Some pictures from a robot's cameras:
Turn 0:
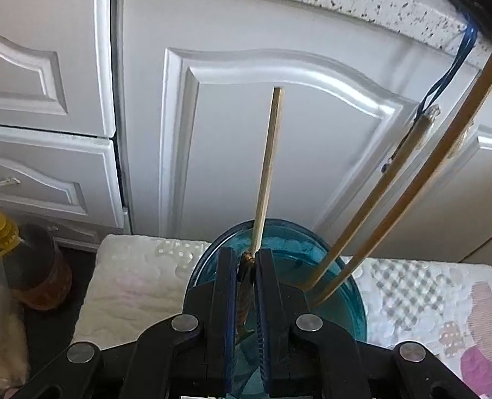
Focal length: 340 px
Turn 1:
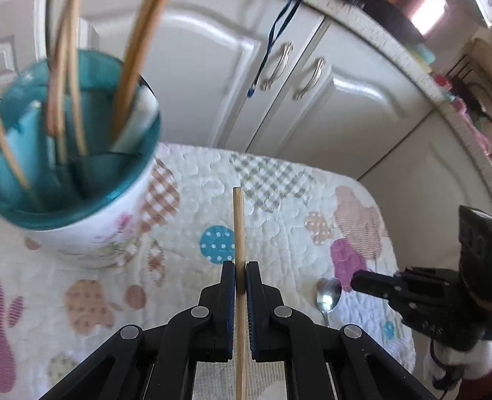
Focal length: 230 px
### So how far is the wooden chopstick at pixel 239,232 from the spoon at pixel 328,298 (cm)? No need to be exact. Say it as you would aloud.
nineteen centimetres

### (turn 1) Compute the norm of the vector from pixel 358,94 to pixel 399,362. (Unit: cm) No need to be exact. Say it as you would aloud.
fifty-two centimetres

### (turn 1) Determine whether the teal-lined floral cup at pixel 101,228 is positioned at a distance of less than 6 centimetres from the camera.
no

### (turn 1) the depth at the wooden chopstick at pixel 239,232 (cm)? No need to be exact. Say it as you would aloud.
twelve centimetres

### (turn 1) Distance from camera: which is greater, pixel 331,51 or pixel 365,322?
pixel 331,51

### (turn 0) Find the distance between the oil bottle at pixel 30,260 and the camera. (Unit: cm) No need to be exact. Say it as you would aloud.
fifty-three centimetres

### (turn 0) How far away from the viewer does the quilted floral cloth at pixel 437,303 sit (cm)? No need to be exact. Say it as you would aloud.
thirty-six centimetres

